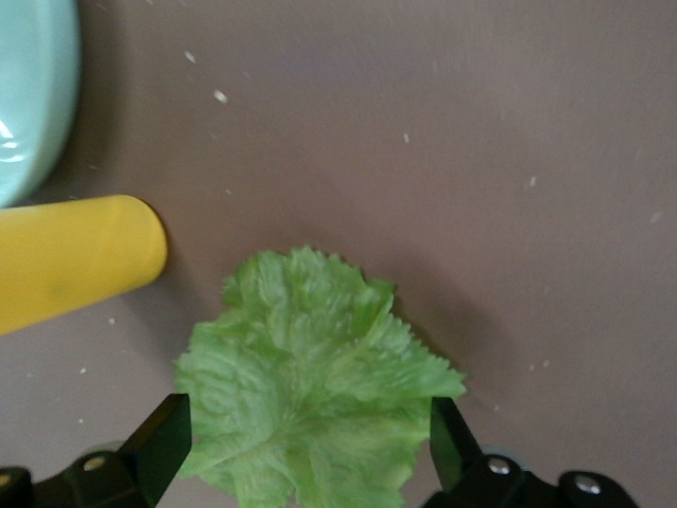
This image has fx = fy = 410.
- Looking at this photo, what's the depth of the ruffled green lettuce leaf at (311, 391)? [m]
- 0.171 m
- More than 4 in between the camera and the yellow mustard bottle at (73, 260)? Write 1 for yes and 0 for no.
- 1
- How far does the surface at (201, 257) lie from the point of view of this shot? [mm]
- 197 mm
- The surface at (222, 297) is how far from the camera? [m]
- 0.191 m
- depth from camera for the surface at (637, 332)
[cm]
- 13.0 cm
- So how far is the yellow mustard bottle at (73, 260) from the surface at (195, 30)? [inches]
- 4.2 in
